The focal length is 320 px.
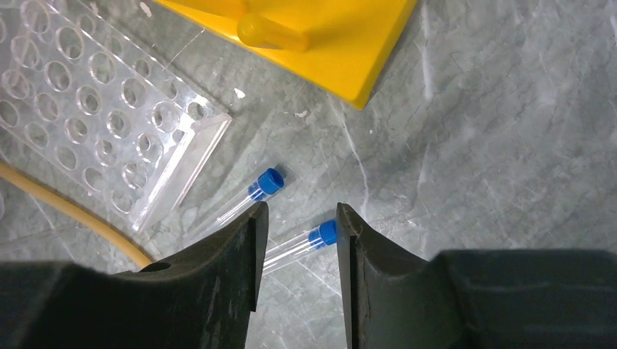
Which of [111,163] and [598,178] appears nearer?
[598,178]

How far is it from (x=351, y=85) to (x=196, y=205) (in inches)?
4.88

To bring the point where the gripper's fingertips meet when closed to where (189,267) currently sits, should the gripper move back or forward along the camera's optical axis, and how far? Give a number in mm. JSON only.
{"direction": "back", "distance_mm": 73}

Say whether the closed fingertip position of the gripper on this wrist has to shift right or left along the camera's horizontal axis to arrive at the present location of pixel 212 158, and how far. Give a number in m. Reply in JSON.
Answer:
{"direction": "left", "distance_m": 0.055}

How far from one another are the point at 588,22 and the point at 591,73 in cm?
2.2

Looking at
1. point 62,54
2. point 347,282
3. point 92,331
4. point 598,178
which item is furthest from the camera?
point 62,54

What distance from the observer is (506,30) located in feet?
0.460

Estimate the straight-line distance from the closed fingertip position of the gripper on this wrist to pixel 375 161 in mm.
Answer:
51

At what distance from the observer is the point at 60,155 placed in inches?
8.26

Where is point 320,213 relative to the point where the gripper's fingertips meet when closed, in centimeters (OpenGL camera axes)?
(0.9, -0.5, -3.7)

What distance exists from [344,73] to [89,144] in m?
0.171

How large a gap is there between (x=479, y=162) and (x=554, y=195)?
4.1 centimetres

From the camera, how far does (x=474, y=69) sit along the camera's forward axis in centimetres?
14.7

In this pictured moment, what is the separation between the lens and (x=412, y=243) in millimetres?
181

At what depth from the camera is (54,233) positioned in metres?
0.234

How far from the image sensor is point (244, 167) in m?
0.186

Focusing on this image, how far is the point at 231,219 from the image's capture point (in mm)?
199

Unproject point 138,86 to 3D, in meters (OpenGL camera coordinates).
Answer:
(-0.101, 0.050, -0.181)

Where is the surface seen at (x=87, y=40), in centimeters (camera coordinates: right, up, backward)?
(-12.9, 7.6, -17.8)

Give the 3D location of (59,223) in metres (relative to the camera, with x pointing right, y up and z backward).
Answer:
(-0.188, -0.037, -0.230)

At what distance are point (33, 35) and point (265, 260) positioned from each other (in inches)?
7.60

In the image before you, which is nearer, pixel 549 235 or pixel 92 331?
pixel 92 331

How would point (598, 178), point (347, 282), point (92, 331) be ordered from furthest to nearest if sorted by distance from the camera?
point (598, 178)
point (347, 282)
point (92, 331)

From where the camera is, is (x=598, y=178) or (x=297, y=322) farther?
(x=297, y=322)

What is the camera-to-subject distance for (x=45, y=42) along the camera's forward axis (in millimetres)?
184

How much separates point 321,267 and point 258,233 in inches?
3.15

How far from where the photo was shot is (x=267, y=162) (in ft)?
0.598
